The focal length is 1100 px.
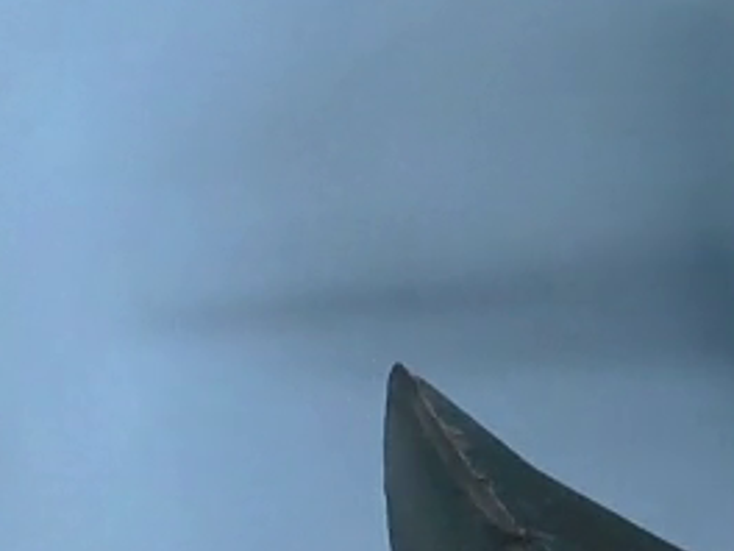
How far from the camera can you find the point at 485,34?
0.21 metres

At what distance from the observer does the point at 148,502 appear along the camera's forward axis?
0.23 m

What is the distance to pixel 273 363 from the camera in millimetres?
220

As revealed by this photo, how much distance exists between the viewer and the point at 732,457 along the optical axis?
22.7 centimetres

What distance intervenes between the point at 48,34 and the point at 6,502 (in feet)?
0.32

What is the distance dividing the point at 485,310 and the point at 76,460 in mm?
89

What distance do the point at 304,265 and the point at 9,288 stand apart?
0.197 feet

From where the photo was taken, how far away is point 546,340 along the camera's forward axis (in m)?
0.22

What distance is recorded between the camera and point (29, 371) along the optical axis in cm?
21.8

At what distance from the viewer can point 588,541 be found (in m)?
0.09

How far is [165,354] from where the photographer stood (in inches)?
8.61

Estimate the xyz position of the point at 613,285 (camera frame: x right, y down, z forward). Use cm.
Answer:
(4.7, 0.2, 21.9)

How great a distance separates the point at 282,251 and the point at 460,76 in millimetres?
48

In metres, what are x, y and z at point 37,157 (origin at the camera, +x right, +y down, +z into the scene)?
(-0.065, -0.023, 0.210)

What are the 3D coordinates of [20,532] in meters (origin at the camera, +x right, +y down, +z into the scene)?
(-0.073, 0.055, 0.225)

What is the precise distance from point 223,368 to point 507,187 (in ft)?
0.22

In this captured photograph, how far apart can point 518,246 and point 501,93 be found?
30mm

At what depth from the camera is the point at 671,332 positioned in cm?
22.1
